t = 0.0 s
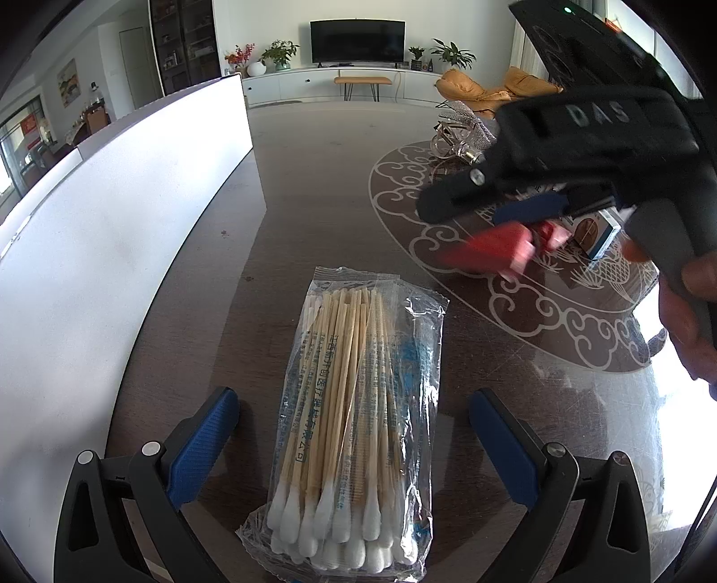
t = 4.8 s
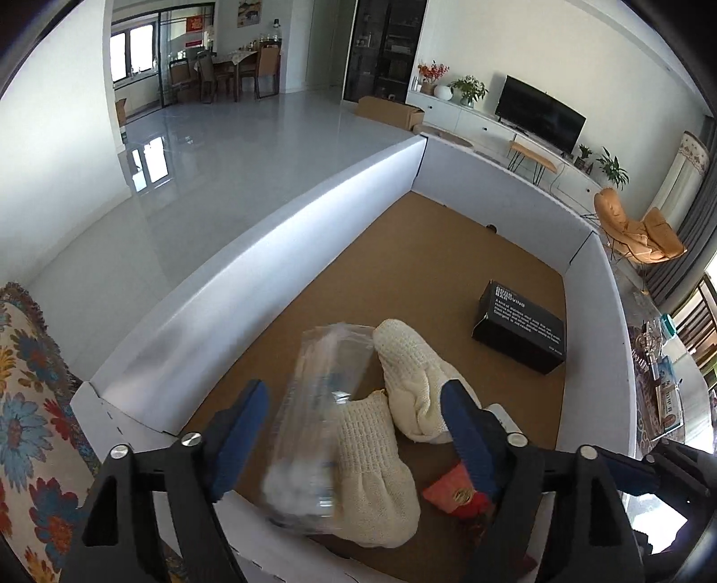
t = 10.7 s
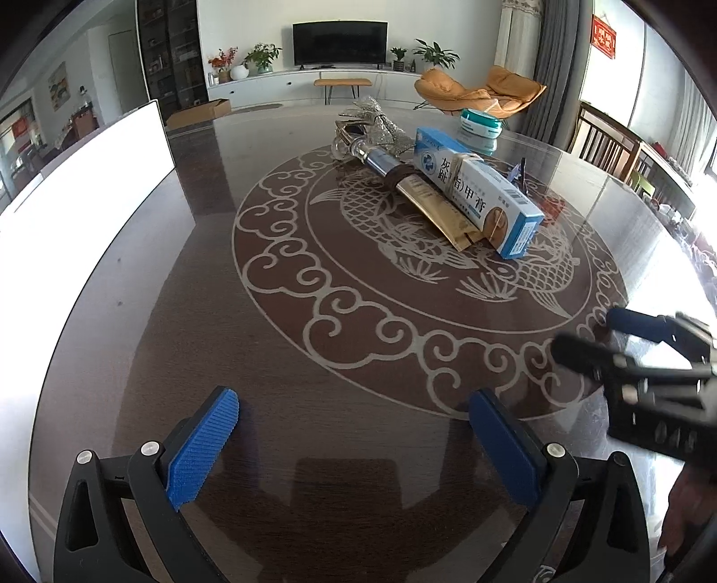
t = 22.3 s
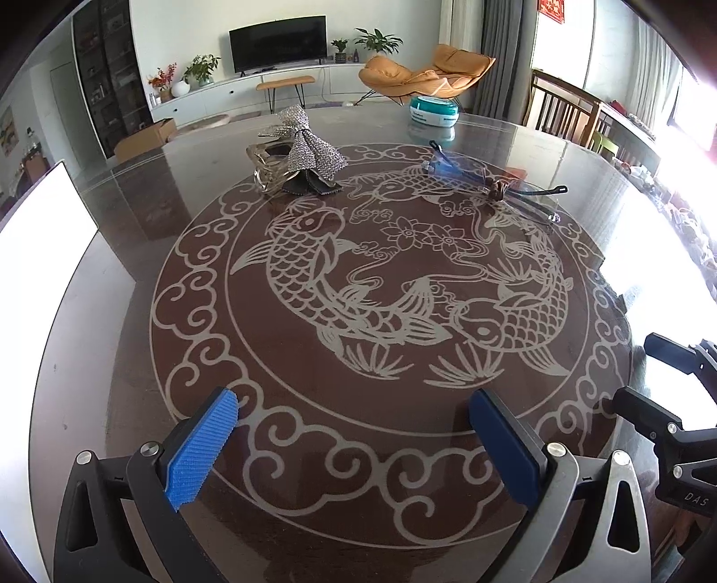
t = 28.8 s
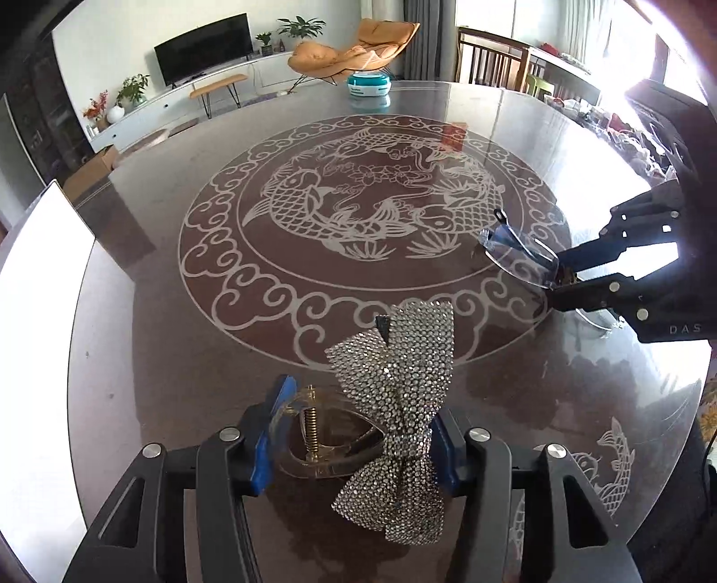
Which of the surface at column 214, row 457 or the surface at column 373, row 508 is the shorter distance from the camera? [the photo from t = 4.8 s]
surface at column 214, row 457
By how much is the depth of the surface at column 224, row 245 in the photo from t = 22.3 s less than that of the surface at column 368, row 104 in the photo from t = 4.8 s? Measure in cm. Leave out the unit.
206.4
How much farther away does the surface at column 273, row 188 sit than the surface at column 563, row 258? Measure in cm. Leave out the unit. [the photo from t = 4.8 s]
122.2
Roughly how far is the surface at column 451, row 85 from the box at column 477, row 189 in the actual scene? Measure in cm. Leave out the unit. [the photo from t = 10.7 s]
212.5
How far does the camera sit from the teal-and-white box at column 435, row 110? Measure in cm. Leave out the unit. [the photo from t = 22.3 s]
30.5
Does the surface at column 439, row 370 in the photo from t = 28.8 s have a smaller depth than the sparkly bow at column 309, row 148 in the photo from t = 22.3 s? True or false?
true
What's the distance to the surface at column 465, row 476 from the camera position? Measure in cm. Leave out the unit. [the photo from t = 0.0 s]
9.9
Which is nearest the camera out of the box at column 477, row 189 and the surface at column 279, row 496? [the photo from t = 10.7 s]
surface at column 279, row 496
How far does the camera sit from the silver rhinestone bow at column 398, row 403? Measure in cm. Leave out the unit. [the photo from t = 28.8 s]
9.9
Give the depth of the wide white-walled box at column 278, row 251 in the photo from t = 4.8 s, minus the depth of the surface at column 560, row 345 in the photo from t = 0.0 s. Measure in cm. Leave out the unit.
5.1
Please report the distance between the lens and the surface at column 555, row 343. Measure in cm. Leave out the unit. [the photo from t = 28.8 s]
14.5
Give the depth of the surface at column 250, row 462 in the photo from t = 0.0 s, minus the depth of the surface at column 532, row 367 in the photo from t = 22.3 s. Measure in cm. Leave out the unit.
-2.2
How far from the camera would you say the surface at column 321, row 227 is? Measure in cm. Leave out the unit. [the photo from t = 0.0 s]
19.1
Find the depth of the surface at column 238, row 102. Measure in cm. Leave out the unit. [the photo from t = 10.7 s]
207.5
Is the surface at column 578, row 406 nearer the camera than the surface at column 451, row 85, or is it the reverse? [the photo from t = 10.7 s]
surface at column 578, row 406
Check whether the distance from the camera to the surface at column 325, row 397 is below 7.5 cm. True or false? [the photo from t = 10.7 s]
false
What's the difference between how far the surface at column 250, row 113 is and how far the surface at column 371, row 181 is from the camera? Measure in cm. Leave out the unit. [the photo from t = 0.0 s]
19.3
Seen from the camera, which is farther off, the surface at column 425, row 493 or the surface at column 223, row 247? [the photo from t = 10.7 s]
surface at column 223, row 247
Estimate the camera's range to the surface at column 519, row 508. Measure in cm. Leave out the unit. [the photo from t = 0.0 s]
8.6
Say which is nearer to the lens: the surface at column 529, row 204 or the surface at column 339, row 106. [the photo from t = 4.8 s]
surface at column 529, row 204
